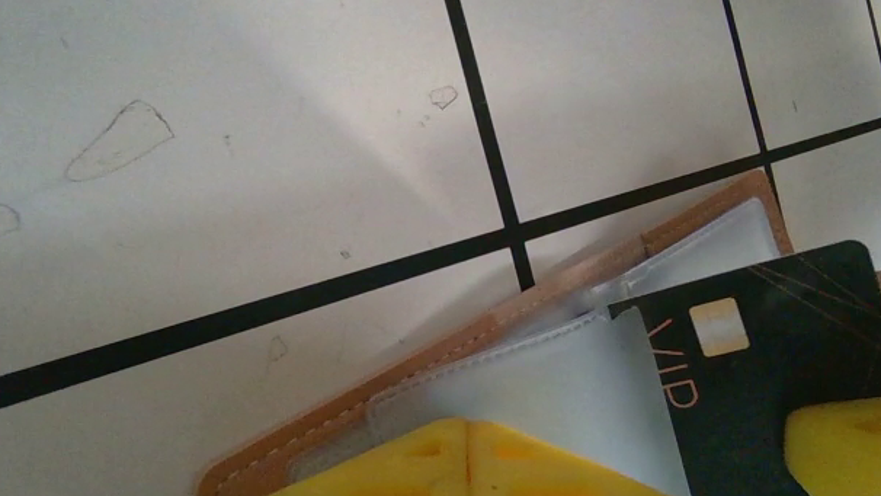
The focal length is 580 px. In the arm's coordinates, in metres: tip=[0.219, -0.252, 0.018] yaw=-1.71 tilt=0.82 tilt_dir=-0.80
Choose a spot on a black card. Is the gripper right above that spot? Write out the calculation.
Black card: at (763, 341)
Spot straight below the gripper: (428, 441)
Error right in the picture ~ 0.052 m
Error up in the picture ~ 0.017 m
Picture right, in the arm's axes = (cos(yaw), sin(yaw)) = (cos(-1.71), sin(-1.71)) = (-0.139, -0.990)
Picture up, in the arm's axes = (-sin(yaw), cos(yaw)) = (0.990, -0.139)
Move = error right * picture right + error up * picture up = 0.052 * (-0.139, -0.990) + 0.017 * (0.990, -0.139) = (0.010, -0.054) m
New position = tip + move = (0.219, -0.252) + (0.010, -0.054) = (0.229, -0.306) m
Distance to move = sqrt(0.010**2 + (-0.054)**2) = 0.055 m
Lined up (within 0.02 m)? 0.055 >= 0.02, so no
